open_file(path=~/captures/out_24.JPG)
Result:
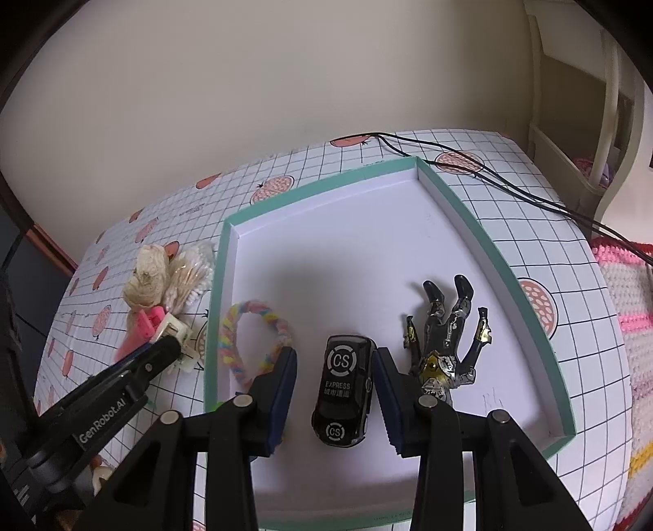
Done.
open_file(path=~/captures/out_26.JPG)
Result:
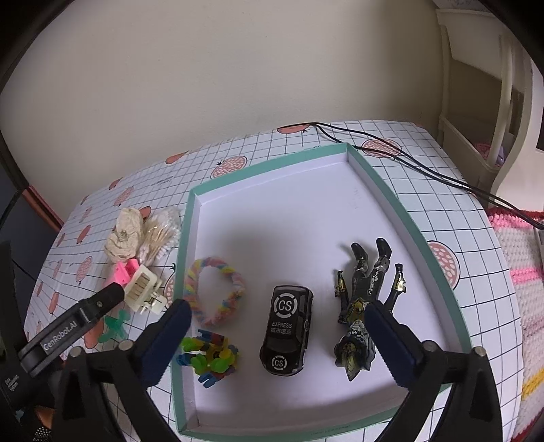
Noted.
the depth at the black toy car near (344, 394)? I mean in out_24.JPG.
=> 130 mm.
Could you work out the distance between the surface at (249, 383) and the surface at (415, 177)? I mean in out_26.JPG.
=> 301 mm.
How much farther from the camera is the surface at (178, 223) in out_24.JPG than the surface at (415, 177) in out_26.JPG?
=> 146 mm.
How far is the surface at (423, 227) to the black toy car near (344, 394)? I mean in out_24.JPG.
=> 162 mm.
